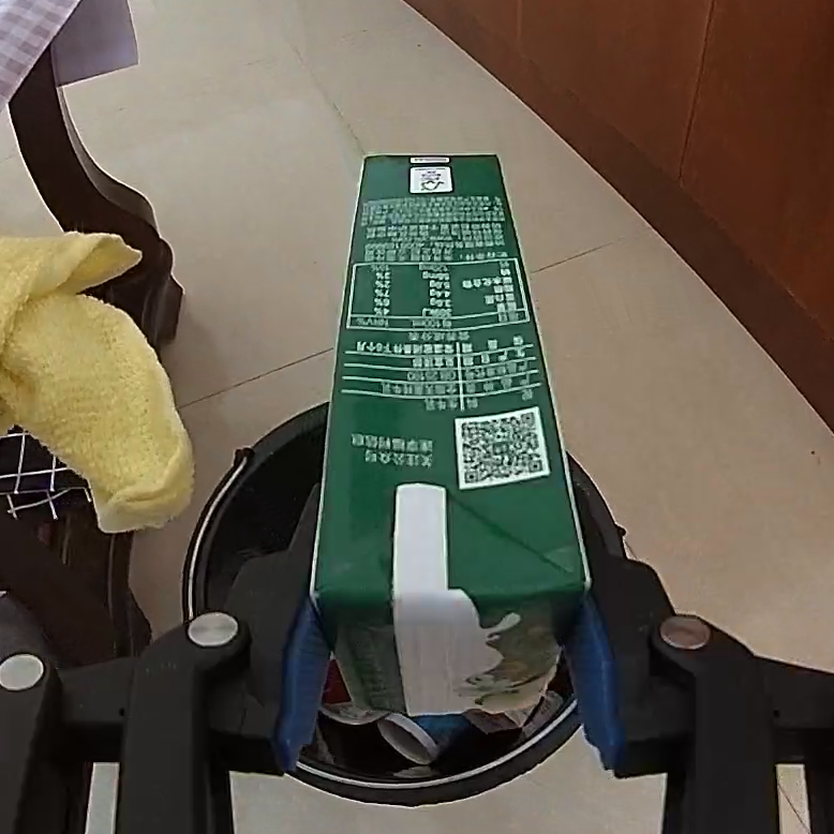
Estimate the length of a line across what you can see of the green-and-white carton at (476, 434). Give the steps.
Actual size ~ 3.6 cm
Edge pixels: (327, 436), (558, 433)
Apparent size = sqrt((558 - 327)**2 + (436 - 433)**2) = 231 px
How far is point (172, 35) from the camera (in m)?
1.38
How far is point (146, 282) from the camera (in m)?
0.69
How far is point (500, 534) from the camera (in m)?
0.09
